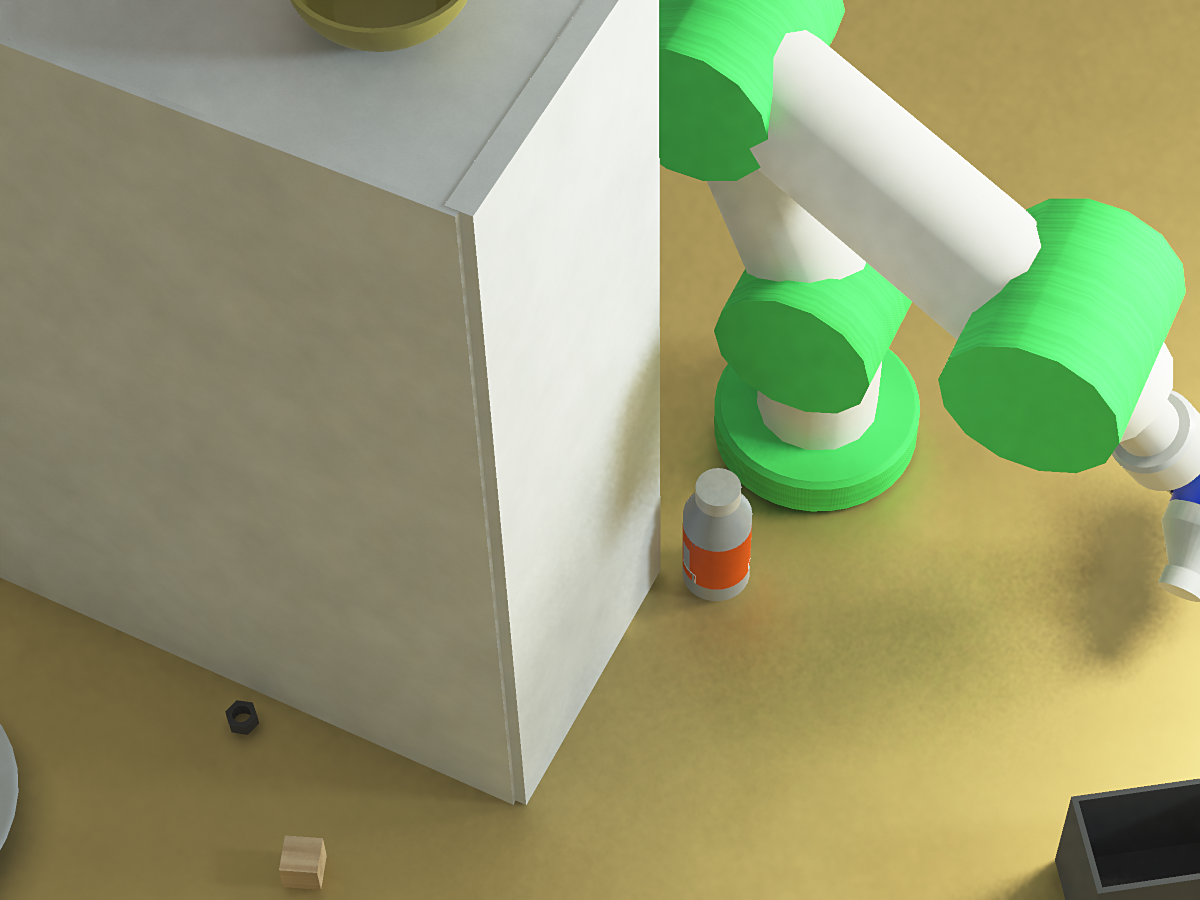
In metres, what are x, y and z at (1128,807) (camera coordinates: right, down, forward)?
(0.328, 0.222, 1.706)

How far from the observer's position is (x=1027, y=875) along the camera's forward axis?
69.12 inches

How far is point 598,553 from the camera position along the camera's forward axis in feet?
5.665

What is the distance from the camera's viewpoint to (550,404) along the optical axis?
1519 millimetres

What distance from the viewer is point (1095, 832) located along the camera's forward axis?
1729mm

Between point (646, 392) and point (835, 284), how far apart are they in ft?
0.521

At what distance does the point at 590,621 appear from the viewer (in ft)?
5.807

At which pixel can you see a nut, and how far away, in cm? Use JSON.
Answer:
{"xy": [238, 710], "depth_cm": 183.0}

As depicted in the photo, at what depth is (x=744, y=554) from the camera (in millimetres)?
1844

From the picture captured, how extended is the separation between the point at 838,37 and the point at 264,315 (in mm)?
845

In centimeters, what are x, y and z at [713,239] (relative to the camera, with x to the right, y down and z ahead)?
(8.5, -15.7, 205.7)

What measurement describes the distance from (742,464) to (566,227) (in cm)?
50.6

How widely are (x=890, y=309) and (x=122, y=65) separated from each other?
0.611 m

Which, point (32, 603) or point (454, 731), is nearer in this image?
point (454, 731)

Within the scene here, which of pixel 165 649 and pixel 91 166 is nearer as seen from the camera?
pixel 91 166

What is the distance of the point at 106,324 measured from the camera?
154.3 centimetres

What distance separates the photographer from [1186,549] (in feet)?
5.879

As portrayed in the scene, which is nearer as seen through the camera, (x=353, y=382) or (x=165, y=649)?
(x=353, y=382)
